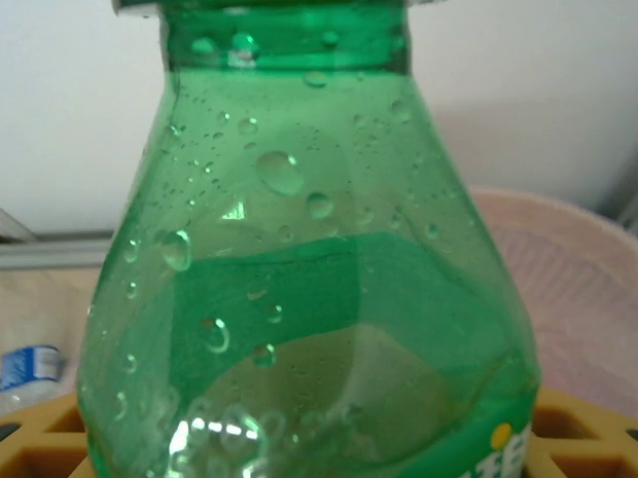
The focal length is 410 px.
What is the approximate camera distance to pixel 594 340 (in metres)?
0.203

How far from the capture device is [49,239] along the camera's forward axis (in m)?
0.715

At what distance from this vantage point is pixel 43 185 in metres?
0.595

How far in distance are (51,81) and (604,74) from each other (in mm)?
572

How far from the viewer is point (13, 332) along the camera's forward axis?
475 millimetres

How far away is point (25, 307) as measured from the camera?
554 mm

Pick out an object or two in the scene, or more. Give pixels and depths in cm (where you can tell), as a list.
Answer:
- bin (598, 288): 18.7 cm
- wet green bottle (299, 288)

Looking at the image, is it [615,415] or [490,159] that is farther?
[490,159]

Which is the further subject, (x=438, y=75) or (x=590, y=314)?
(x=438, y=75)

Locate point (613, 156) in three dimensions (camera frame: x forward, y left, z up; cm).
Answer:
(48.3, -35.5, 9.9)

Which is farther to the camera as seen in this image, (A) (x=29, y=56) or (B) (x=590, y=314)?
(A) (x=29, y=56)

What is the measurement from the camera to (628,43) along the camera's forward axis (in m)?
0.366

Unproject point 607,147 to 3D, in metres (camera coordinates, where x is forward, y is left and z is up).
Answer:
(0.472, -0.339, 0.108)

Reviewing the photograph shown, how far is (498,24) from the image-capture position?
1.171 feet

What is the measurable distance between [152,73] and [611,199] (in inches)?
22.73

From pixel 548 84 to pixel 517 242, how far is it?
295mm

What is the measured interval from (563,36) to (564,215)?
0.277 meters

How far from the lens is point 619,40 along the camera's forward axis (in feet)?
1.192
